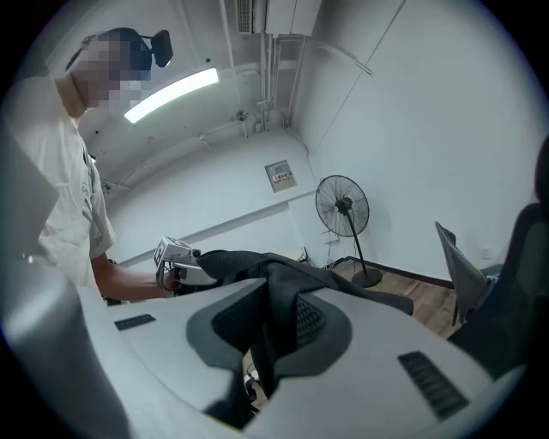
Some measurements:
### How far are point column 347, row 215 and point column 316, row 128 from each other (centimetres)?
Going straight from point column 347, row 215 to point column 316, row 128 covers 149.3 cm.

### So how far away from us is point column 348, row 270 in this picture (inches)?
The camera sees point column 348, row 270 at a depth of 72.7 in.

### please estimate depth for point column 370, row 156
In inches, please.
Along the camera's viewing axis, point column 370, row 156 is 45.6 in out.

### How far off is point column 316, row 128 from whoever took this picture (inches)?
Along the camera's viewing axis, point column 316, row 128 is 72.0 in out.

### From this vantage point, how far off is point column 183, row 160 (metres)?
Point column 183, row 160 has a depth from the camera of 2.256 m.

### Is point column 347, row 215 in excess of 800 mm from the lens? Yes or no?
yes

